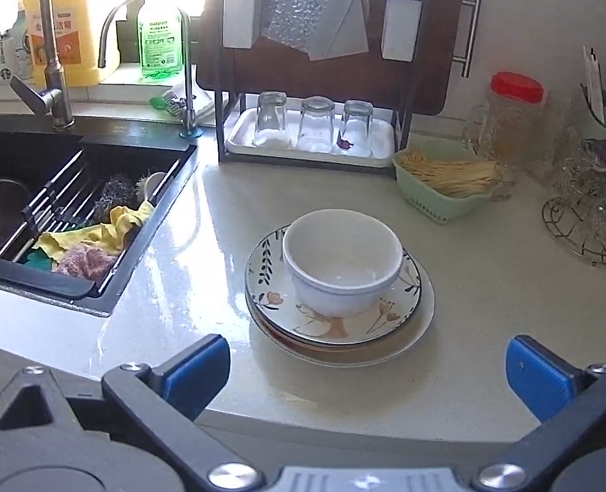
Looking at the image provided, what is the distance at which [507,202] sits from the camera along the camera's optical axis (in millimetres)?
683

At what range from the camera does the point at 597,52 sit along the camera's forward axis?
641 millimetres

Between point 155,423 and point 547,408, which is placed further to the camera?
point 547,408

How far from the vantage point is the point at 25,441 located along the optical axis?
63 millimetres

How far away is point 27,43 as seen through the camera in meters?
0.870

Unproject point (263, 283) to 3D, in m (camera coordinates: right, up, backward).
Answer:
(-0.042, -0.040, -0.491)

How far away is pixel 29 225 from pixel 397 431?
0.631 metres

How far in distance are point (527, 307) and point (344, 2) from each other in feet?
1.529

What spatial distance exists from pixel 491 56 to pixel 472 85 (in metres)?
0.063

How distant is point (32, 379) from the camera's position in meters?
0.086

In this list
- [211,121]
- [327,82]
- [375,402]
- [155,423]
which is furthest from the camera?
[211,121]

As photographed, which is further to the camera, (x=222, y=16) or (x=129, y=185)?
(x=129, y=185)

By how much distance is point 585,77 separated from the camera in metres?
0.674

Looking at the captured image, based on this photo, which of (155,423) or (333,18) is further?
(333,18)

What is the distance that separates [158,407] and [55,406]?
2.2 centimetres

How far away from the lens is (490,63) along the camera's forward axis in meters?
0.702

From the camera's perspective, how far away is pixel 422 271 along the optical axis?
20.02 inches

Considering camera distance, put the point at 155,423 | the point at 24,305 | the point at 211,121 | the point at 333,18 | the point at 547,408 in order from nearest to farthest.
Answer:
the point at 155,423 → the point at 547,408 → the point at 24,305 → the point at 333,18 → the point at 211,121

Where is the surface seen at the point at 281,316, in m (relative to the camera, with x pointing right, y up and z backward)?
(-0.022, -0.071, -0.460)

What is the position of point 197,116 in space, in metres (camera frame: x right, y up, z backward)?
(-0.198, 0.234, -0.805)

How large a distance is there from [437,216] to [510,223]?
0.127 meters

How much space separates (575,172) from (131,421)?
69.3cm

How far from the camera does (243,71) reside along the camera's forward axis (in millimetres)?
712
